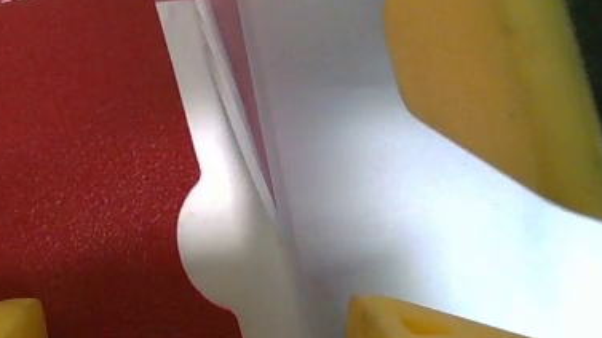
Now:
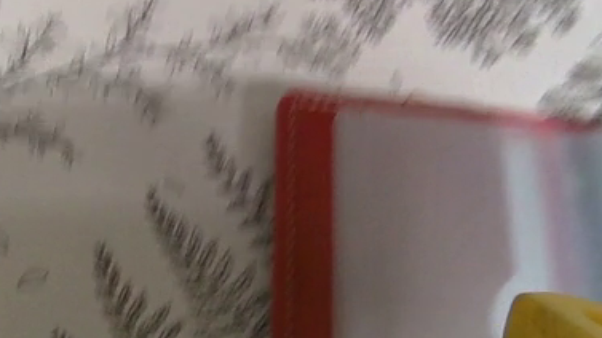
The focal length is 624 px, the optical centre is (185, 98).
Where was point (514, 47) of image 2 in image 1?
out of view
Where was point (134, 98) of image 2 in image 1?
out of view
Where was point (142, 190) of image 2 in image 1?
out of view
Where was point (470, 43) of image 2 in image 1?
out of view
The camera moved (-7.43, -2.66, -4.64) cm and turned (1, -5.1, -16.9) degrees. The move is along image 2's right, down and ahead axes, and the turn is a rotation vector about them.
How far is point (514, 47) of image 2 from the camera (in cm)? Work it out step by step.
Same point in image 1: out of view, so can't triangulate
Depth ≈ 17.2 cm
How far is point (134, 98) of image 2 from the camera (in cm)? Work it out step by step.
Same point in image 1: out of view, so can't triangulate
Depth ≈ 15.7 cm
